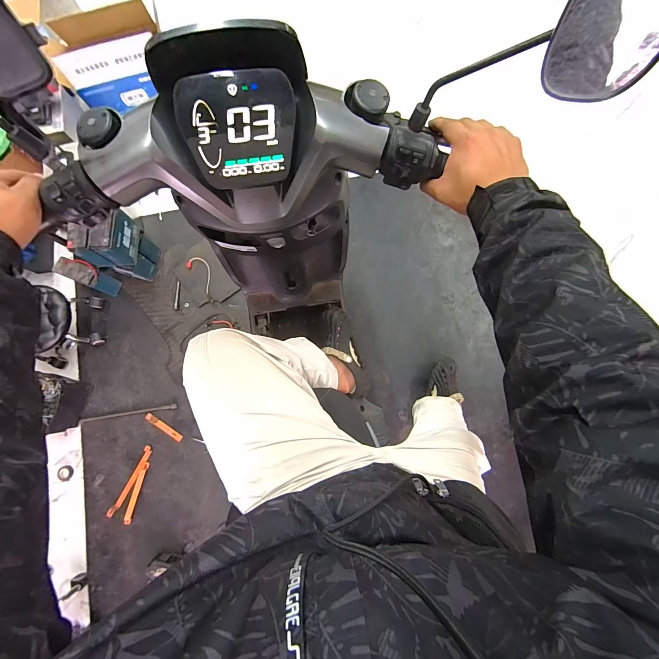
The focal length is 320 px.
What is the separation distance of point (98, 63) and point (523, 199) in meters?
1.840

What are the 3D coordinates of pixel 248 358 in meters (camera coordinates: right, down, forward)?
(-0.147, 0.053, 0.574)

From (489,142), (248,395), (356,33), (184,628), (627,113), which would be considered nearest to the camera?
(184,628)

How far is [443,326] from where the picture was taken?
4.537 ft

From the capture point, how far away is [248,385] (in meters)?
0.560

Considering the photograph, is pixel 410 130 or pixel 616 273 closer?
pixel 410 130

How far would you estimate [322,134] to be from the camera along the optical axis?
377mm

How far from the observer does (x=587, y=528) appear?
201 millimetres

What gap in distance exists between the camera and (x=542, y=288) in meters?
0.290

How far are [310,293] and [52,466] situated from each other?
4.167 feet

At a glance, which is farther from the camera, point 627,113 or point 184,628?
point 627,113

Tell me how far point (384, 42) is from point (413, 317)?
1451 millimetres

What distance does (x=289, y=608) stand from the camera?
186 mm

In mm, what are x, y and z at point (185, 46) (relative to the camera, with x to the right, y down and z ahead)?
(-167, -328, 365)

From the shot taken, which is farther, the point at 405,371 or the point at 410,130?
the point at 405,371

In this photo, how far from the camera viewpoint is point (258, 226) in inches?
19.41

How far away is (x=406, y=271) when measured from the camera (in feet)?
4.654

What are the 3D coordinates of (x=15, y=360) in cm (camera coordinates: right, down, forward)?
(-28.7, 2.9, 28.9)

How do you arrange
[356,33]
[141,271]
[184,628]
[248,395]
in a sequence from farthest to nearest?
[356,33], [141,271], [248,395], [184,628]

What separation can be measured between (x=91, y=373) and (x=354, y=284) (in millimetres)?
1219

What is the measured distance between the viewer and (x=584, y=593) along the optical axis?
0.575 ft

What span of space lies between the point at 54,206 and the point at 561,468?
1.872 ft

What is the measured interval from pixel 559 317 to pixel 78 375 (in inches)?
66.87
